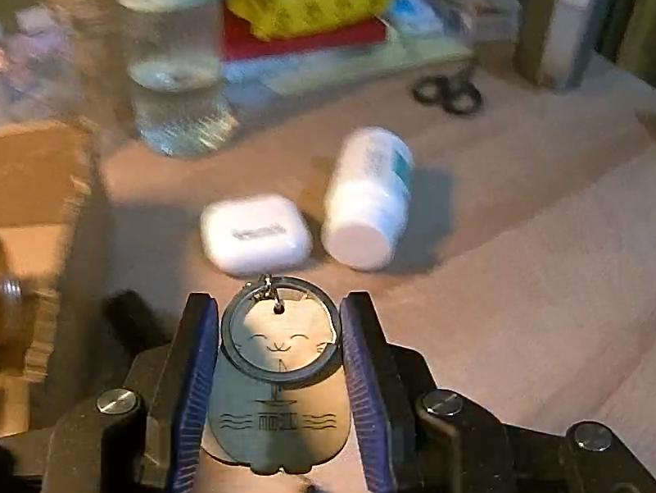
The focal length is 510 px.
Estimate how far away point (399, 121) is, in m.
0.372
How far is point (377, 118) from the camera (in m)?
0.377
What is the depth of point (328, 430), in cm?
10.4
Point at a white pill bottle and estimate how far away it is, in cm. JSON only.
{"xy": [368, 198], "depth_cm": 24.9}
